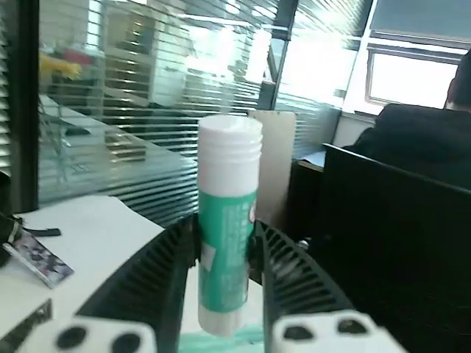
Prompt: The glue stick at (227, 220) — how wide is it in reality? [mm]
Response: About 20mm

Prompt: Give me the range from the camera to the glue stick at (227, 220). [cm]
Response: About 12.0cm

